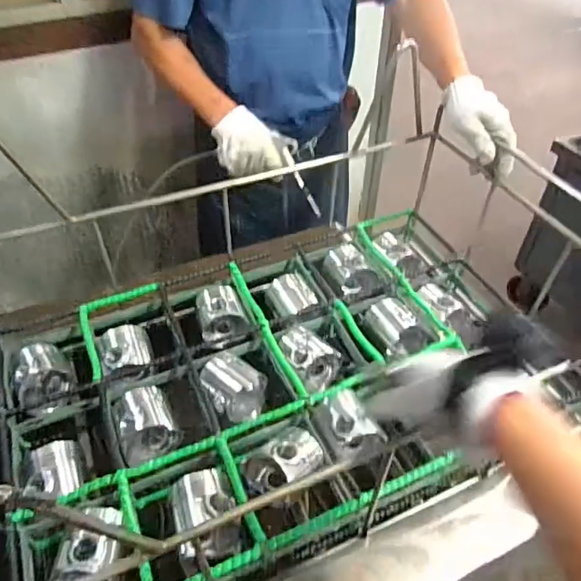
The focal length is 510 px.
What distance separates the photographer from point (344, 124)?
1182 millimetres

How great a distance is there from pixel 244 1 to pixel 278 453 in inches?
30.58

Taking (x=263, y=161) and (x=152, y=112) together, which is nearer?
(x=263, y=161)

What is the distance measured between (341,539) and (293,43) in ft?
2.791

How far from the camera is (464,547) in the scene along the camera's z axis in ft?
2.080

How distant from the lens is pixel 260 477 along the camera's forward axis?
69.5cm

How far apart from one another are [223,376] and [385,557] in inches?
12.79

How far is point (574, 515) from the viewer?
0.335m

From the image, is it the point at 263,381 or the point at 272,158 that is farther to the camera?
the point at 272,158

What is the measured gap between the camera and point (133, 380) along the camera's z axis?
2.572ft

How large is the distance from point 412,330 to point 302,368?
0.204m

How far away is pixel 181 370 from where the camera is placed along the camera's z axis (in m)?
0.778

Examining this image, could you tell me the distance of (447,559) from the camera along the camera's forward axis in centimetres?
62.3

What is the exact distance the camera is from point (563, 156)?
144.7cm

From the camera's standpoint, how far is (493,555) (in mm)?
632

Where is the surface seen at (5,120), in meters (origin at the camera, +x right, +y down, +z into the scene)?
(-0.600, -0.358, 1.067)

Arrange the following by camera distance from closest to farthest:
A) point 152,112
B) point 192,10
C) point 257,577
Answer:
point 257,577
point 192,10
point 152,112

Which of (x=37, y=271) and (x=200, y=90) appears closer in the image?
(x=200, y=90)

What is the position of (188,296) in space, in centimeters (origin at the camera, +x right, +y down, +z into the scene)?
(-18.0, 1.1, 88.7)

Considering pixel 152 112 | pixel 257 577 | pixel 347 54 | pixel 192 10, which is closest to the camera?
pixel 257 577

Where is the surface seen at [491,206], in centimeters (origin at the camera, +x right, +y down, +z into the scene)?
(65.0, -27.3, 163.8)

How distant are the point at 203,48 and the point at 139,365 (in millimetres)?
596

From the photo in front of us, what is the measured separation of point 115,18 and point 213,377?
2.714 feet
